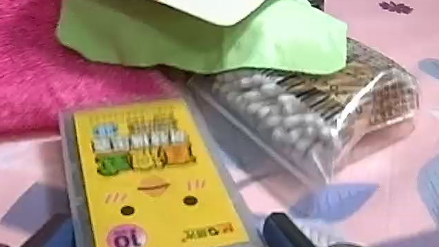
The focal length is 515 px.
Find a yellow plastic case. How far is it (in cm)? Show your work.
Pixel: (160, 192)
Endpoints: (70, 207), (233, 184)
Size in pixels = √((233 - 70)² + (207 - 184)²) = 165 px
True size ≈ 4.9 cm
Distance = focal length × true size / size in pixels = 515 × 4.9 / 165 = 15.3 cm
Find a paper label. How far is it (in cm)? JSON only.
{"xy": [210, 17], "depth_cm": 21.3}
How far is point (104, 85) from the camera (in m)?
0.227
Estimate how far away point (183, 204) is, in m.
0.148
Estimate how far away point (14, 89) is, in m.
0.220
